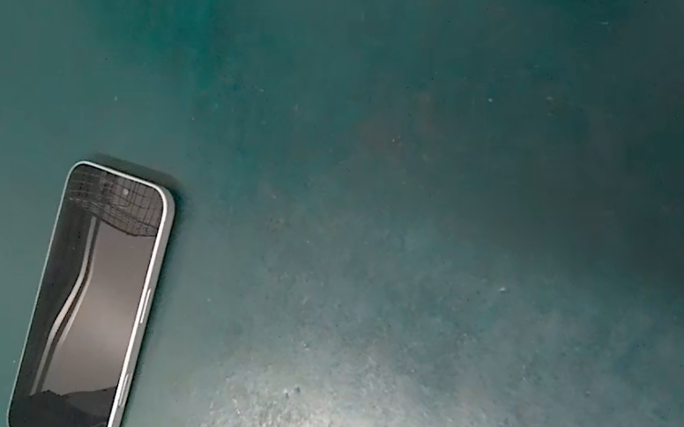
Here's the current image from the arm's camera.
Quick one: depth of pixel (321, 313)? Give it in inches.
It's 10 in away.
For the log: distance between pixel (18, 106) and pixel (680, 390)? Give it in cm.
About 36 cm apart.
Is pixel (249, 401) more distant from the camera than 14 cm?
yes
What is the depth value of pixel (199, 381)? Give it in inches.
I'd say 11 in.
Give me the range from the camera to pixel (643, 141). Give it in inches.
Maybe 9 in.
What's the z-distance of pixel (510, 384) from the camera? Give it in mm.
231 mm.
